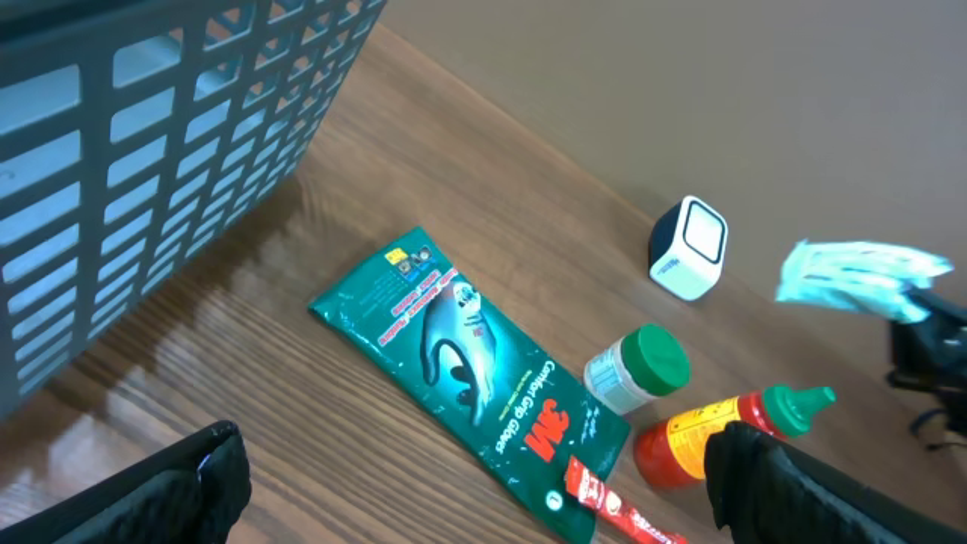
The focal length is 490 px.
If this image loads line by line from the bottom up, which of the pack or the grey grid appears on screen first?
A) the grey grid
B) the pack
B
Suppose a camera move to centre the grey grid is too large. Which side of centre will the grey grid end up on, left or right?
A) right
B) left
A
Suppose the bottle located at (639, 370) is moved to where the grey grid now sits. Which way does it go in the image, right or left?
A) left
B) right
A
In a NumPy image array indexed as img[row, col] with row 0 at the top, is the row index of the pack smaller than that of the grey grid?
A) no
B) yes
A
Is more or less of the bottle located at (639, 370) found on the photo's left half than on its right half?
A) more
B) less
B
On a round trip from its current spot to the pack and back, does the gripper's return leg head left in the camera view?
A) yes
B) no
B
